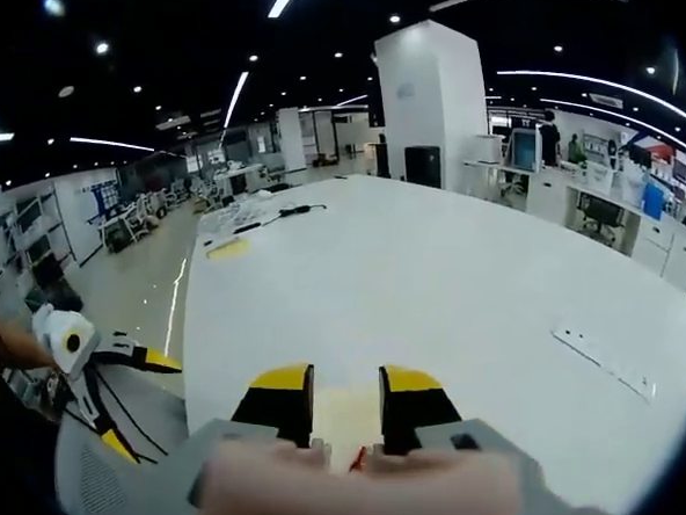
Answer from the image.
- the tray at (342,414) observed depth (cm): 25.7
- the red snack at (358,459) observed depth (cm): 19.9
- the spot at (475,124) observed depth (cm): 246.7
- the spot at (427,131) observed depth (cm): 248.6
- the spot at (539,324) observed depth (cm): 32.4
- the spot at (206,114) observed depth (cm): 467.8
